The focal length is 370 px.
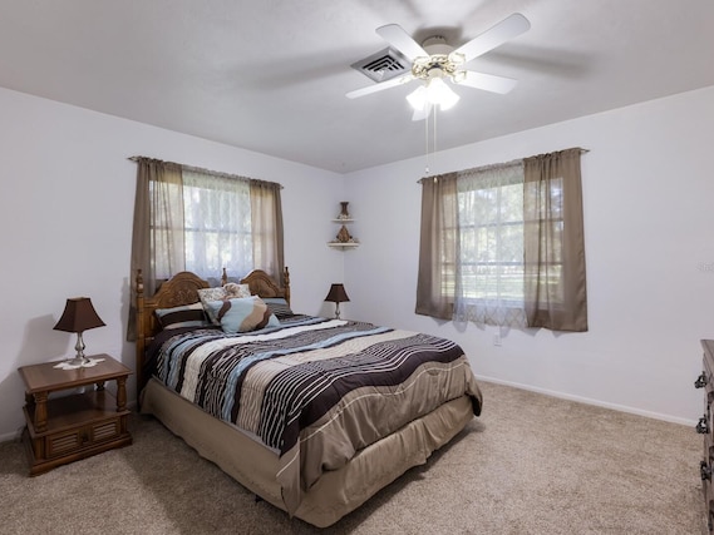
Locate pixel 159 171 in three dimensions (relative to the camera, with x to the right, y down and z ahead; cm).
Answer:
(-183, -89, 336)

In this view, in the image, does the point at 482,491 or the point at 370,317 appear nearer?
the point at 482,491

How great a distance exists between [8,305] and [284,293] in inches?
94.9

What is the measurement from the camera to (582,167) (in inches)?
133

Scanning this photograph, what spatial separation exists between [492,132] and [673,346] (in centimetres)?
238

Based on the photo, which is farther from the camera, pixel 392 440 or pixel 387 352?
pixel 387 352

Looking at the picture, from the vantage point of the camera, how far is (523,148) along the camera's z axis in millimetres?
3722

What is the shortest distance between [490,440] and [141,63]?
3454 millimetres

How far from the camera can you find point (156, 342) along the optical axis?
2987mm

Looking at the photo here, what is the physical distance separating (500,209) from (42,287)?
4.08 metres

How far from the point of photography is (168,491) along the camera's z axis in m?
2.05

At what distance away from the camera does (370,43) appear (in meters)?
2.14

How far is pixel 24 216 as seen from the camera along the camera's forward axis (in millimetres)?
2670

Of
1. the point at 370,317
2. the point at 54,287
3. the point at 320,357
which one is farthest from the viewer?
the point at 370,317

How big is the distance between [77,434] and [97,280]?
1255 mm

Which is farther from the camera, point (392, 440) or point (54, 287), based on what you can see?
point (54, 287)

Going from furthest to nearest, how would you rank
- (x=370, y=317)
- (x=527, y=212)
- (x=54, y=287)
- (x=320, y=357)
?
(x=370, y=317), (x=527, y=212), (x=54, y=287), (x=320, y=357)

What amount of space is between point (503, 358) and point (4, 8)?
14.7 feet

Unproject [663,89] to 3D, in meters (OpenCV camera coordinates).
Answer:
(2.28, -1.33, 2.85)

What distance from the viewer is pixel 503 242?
3.81 metres

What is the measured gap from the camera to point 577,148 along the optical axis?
11.1 feet

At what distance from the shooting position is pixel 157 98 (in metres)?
2.79

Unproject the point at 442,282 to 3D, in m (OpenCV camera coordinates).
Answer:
(0.96, 0.17, 4.24)
